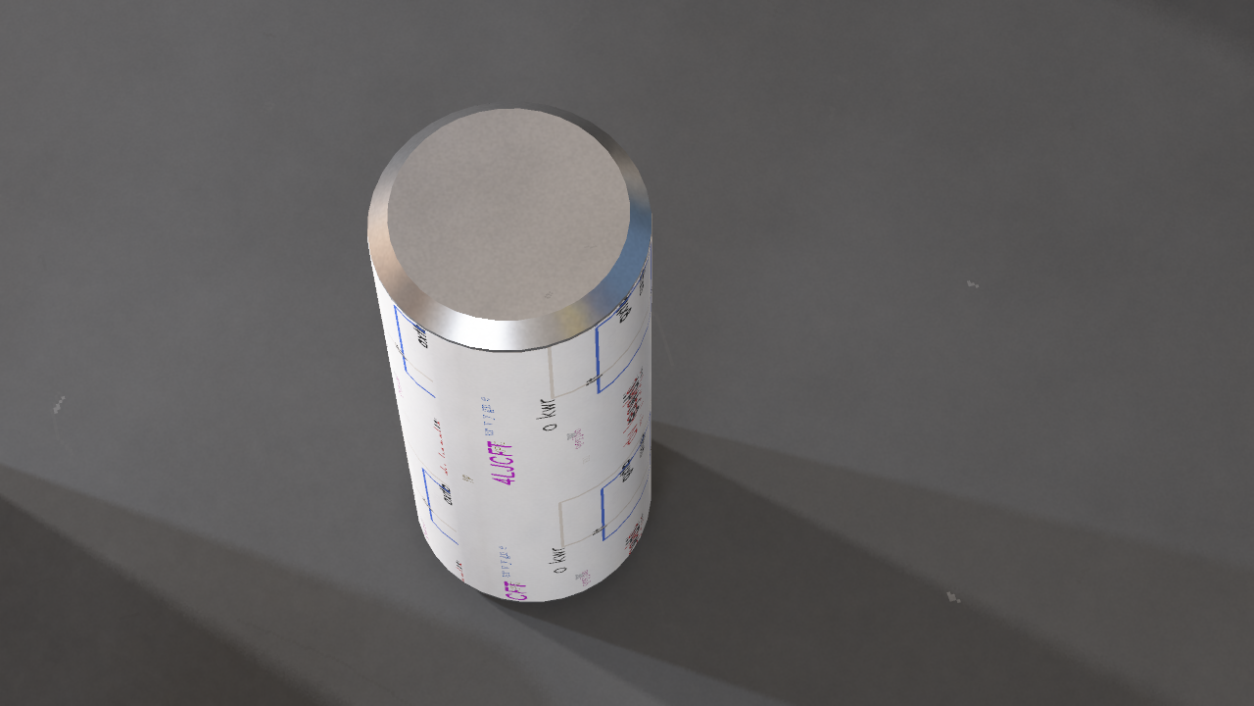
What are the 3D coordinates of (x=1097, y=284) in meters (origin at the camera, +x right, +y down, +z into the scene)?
(0.111, -0.016, 0.663)

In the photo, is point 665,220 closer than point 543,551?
No

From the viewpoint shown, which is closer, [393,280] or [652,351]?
[393,280]

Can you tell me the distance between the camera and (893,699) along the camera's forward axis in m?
0.618

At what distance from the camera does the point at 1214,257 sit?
0.667m

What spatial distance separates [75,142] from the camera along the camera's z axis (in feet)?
2.239

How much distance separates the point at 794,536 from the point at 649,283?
4.75 inches

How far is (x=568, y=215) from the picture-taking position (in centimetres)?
51.9

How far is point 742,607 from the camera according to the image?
0.628 metres

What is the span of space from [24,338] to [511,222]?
186 mm

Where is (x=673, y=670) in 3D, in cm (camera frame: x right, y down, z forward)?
(1.0, 7.0, 62.1)

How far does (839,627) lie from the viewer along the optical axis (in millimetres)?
626

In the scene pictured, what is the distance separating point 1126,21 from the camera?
69.6 cm

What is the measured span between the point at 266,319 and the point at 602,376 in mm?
149

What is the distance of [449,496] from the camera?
58.3cm

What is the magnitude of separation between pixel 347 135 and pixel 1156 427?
0.205 meters

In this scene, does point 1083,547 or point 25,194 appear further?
point 25,194
